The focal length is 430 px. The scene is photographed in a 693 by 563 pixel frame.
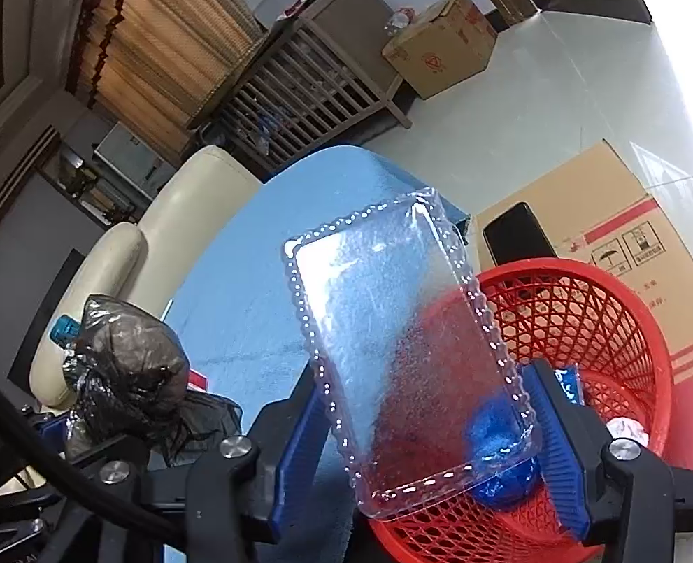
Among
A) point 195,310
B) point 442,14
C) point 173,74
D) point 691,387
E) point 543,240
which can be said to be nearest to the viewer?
point 691,387

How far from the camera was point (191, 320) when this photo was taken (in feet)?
2.568

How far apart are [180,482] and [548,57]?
6.702ft

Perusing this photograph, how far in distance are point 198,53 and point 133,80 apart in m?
1.091

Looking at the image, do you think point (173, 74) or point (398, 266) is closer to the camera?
point (398, 266)

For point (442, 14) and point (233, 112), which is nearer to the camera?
point (442, 14)

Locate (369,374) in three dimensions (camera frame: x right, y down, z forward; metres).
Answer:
(0.005, 0.022, 0.098)

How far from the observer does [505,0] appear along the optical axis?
6.364ft

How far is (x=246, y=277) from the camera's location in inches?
25.85

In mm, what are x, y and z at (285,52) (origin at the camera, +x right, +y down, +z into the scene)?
(-372, -1216, 2077)

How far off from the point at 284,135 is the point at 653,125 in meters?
2.215

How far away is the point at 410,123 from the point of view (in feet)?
7.176

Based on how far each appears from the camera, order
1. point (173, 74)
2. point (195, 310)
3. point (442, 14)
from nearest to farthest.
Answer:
point (195, 310) < point (442, 14) < point (173, 74)

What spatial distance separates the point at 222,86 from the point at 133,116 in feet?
8.149

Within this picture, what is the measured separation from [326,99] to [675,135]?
1.866m

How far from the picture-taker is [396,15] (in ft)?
7.050

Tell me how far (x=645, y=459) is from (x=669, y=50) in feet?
5.338

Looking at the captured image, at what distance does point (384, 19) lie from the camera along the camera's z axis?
220.3 centimetres

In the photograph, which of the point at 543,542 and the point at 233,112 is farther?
the point at 233,112

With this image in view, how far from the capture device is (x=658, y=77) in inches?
39.40

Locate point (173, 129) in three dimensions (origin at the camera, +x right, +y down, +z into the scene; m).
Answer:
(-1.902, -1.547, 4.116)

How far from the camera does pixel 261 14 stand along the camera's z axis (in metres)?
2.663

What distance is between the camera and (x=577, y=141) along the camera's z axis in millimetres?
1167
